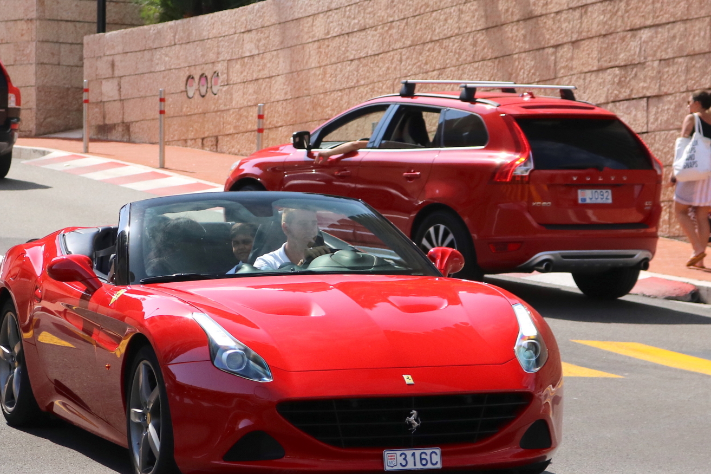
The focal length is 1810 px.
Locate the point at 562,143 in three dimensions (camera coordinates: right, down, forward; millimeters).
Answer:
(1744, -786, 15288)

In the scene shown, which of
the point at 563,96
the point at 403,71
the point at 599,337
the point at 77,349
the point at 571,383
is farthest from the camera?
the point at 403,71

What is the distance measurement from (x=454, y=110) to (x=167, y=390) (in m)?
8.71

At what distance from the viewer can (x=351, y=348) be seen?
7.39m

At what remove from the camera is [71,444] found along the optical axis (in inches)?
356

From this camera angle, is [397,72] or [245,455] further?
[397,72]

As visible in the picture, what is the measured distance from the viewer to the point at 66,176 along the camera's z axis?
2699cm

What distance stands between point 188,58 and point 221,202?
81.7ft

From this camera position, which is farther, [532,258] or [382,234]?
[532,258]

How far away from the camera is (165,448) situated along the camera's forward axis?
7483 millimetres

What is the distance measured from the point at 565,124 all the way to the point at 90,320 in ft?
25.4

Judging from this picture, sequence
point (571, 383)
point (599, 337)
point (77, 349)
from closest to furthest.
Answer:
point (77, 349), point (571, 383), point (599, 337)

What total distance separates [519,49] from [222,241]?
16243mm

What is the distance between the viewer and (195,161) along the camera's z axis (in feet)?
98.1

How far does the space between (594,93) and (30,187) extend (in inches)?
311

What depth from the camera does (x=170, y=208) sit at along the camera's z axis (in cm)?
881

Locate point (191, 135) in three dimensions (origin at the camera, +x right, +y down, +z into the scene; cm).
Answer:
(-302, -187, 3333)

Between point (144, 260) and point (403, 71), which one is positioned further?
point (403, 71)

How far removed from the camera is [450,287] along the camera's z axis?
27.1 feet

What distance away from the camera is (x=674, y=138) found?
21350 mm

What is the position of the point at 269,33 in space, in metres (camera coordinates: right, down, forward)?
(-1.47, -3.46, 30.94)

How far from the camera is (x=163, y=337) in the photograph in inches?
297

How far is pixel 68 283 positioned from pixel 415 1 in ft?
60.9
